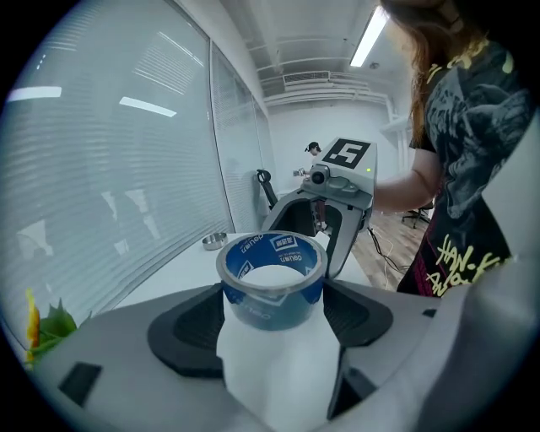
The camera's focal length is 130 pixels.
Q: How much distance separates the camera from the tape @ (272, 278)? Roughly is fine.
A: 0.3 metres
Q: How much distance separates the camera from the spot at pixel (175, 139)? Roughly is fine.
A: 0.4 metres
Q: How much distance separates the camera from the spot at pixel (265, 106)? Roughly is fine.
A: 2.4 metres
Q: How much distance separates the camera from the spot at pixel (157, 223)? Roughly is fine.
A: 0.4 metres
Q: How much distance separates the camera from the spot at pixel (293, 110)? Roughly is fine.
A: 2.6 metres
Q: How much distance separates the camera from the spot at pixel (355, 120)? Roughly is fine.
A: 2.4 metres
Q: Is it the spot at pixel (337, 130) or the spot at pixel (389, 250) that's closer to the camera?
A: The spot at pixel (389, 250)
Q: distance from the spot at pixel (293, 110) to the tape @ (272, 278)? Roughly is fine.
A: 3.6 metres
